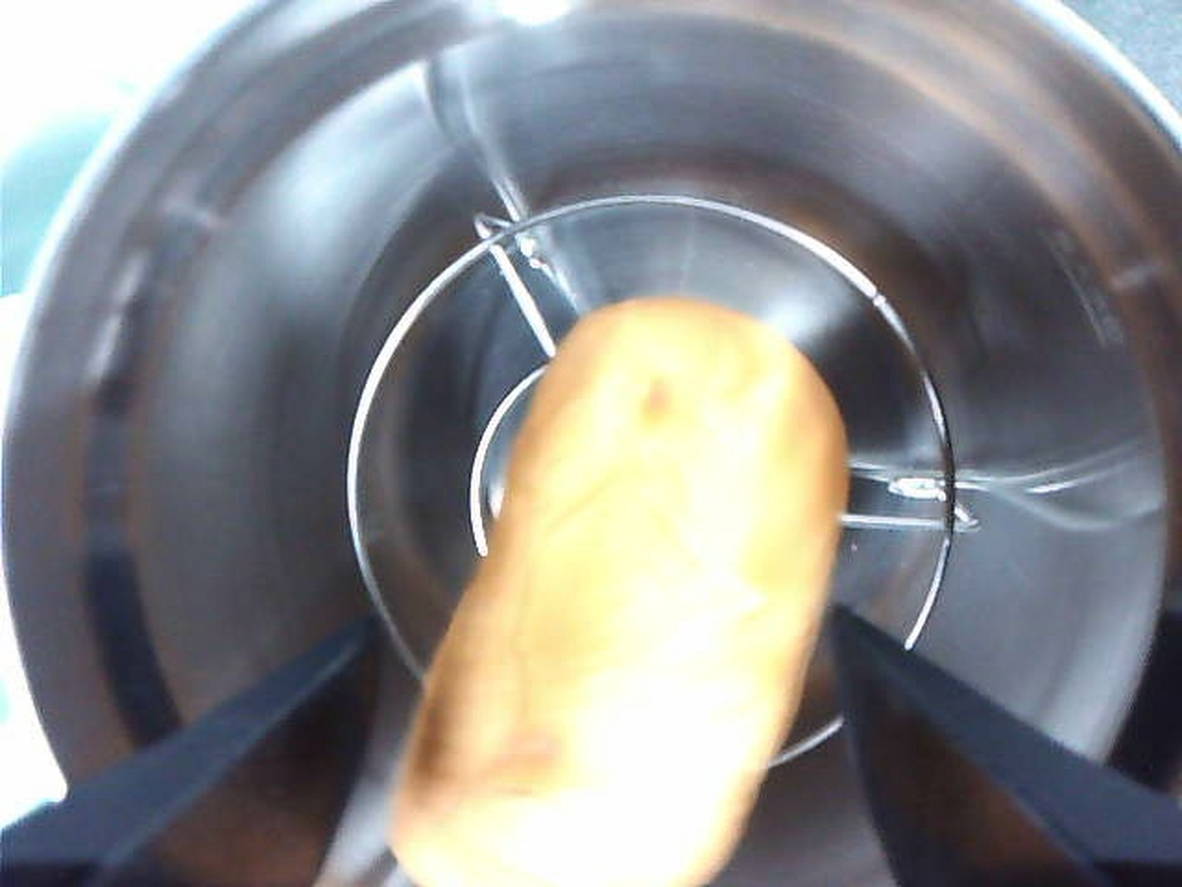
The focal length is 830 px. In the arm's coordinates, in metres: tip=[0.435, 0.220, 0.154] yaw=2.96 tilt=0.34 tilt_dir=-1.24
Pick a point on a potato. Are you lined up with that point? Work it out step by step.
Potato: pixel (638, 590)
Going straight down, the gripper lands at: (612, 641)
Gap right in the picture ~ 0.006 m
Gap up in the picture ~ 0.012 m
Picture right, in the arm's axes = (cos(yaw), sin(yaw)) = (cos(2.96), sin(2.96)) = (-0.984, 0.181)
Picture up, in the arm's axes = (-sin(yaw), cos(yaw)) = (-0.181, -0.984)
Move = gap right * picture right + gap up * picture up = 0.006 * (-0.984, 0.181) + 0.012 * (-0.181, -0.984) = (-0.008, -0.011) m
Target = tip + move = (0.435, 0.220) + (-0.008, -0.011) = (0.427, 0.209) m
Distance to move = sqrt((-0.008)**2 + (-0.011)**2) = 0.014 m
Lined up (within 0.02 m)? 0.014 < 0.02, so yes
